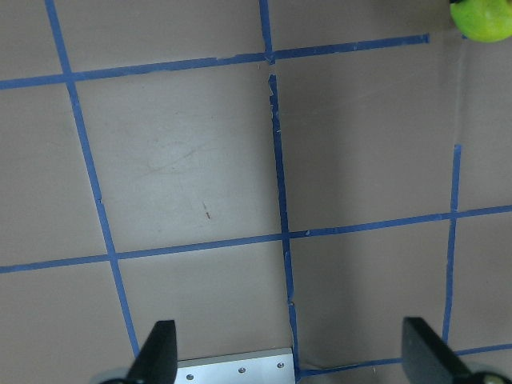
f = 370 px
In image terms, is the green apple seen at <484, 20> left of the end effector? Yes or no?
No.
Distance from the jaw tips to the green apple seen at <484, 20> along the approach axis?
9.8 in.
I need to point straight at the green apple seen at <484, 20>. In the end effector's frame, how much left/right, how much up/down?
8.6 in right, 8.3 in up.
